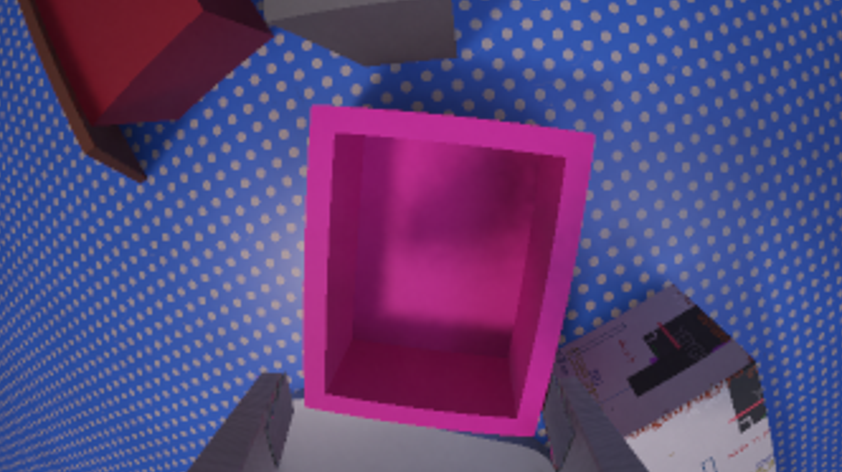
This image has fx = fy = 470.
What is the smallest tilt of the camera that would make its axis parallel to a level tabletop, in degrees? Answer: 74°
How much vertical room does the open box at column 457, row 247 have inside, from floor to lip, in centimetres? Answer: 4.8 centimetres
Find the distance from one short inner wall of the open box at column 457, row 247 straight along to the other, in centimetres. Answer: 9.8 centimetres
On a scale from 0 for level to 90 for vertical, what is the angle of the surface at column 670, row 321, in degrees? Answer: 90°
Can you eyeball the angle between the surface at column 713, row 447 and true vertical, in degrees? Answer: 90°
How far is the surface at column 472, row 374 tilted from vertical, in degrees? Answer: 0°
